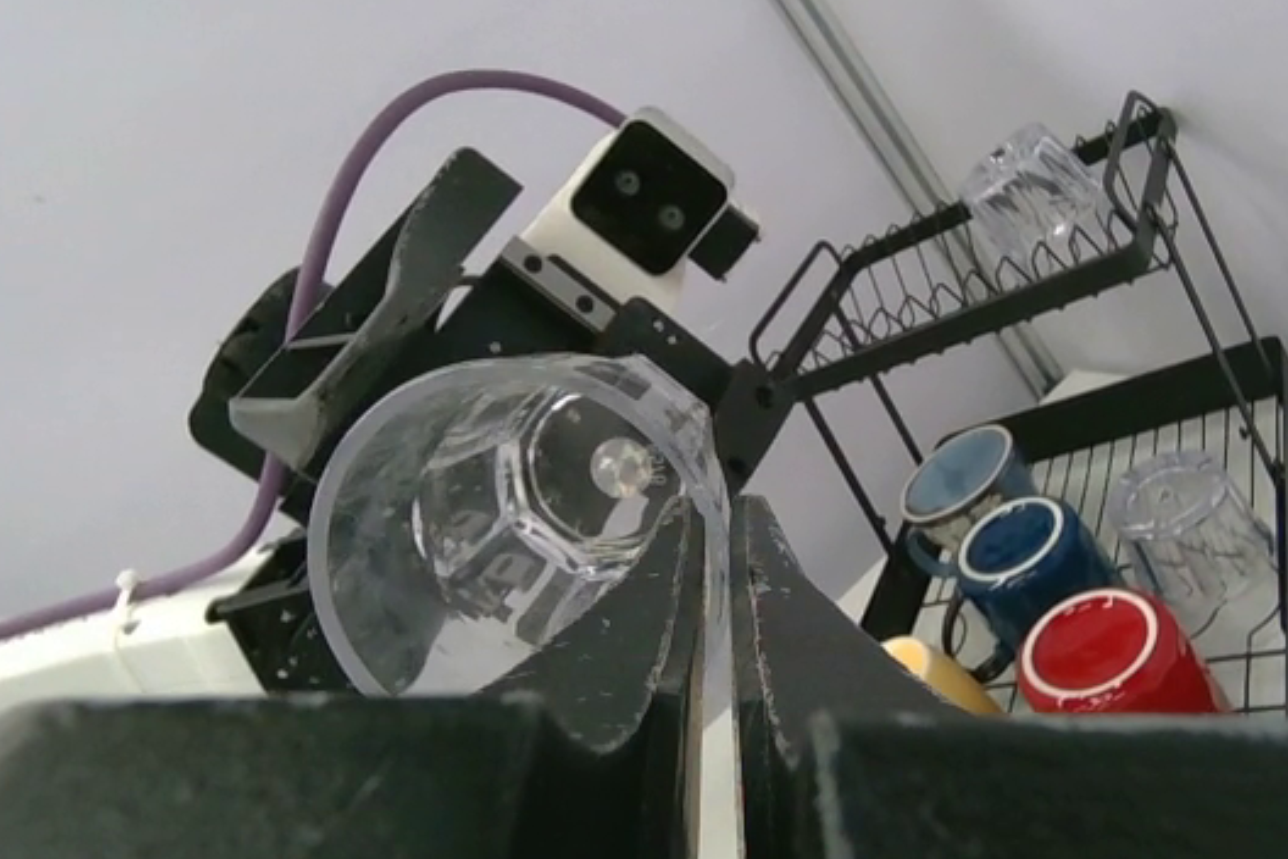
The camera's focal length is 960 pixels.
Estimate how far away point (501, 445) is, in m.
0.177
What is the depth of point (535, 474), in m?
0.182
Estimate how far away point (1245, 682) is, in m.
0.506
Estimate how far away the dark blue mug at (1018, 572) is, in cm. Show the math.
Physical span: about 8.0 cm
Edge pixels: (972, 602), (1087, 528)
Span in the image = sqrt((1087 - 972)^2 + (602 - 528)^2) = 137 px
Depth = focal length * physical span / span in the image = 960 * 8.0 / 137 = 56.1 cm
